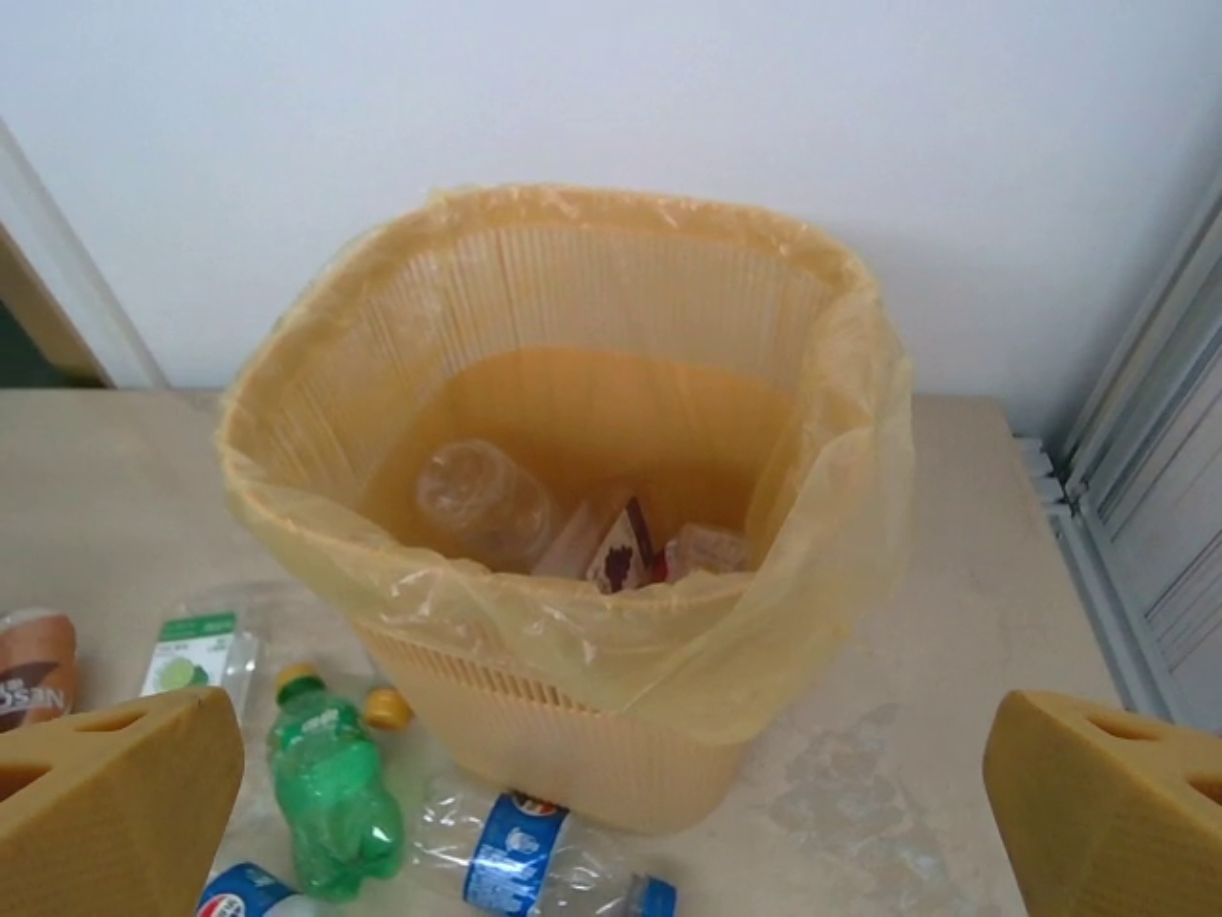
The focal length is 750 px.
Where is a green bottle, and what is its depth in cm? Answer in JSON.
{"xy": [335, 791], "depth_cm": 43.7}
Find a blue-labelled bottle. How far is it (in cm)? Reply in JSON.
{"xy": [526, 862], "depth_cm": 41.3}
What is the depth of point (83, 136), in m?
0.610
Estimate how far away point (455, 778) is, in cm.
45.1
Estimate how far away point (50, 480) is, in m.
0.693
